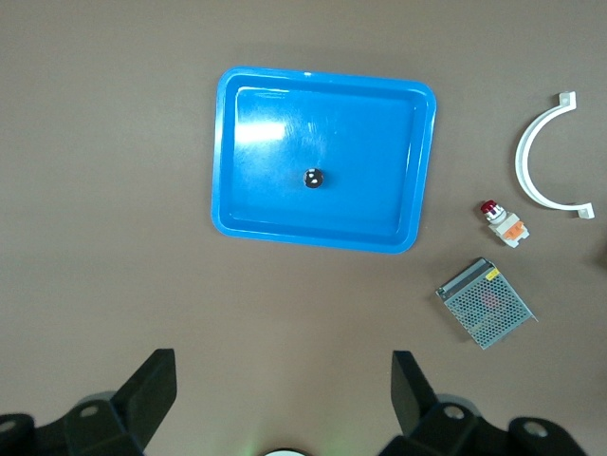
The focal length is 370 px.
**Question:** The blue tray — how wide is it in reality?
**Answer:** approximately 0.330 m

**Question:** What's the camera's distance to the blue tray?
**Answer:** approximately 0.588 m

